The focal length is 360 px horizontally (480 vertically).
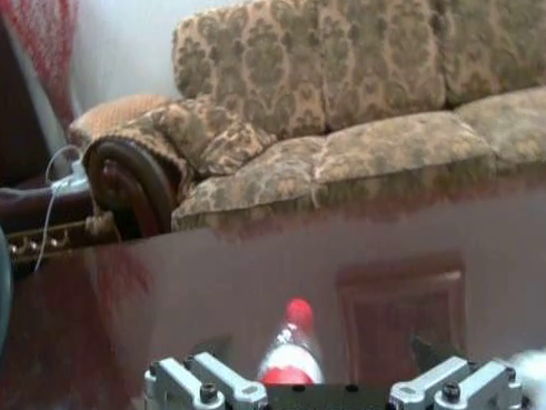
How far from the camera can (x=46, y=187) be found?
1740 mm

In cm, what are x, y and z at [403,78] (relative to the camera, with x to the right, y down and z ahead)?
(56.8, -41.5, 155.9)

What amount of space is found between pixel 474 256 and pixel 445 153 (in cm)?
61.6

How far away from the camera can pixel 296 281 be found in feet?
1.914

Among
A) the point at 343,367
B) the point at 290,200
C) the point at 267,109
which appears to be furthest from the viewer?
the point at 267,109

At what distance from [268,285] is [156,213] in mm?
885

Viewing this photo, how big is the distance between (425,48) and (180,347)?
144.6cm

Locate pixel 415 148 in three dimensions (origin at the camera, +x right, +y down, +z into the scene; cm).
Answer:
(44.7, -13.4, 111.3)

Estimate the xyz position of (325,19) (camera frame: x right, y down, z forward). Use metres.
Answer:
(0.238, -0.629, 1.650)

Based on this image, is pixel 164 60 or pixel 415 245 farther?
pixel 164 60

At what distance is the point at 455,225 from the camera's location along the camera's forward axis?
0.602m

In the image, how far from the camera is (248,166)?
4.733 ft

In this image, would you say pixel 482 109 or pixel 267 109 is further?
pixel 267 109

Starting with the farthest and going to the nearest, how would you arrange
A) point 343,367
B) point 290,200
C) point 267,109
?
point 267,109, point 290,200, point 343,367

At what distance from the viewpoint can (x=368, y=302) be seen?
1.590 ft

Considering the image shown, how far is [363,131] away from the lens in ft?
4.741

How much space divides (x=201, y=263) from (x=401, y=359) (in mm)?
461

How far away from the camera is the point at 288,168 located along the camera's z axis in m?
1.310

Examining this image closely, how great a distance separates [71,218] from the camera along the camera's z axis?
1565mm

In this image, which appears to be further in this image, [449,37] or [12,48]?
[12,48]

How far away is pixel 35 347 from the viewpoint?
60.0cm

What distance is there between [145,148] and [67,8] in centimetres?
130.9

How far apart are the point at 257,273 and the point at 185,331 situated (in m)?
0.154
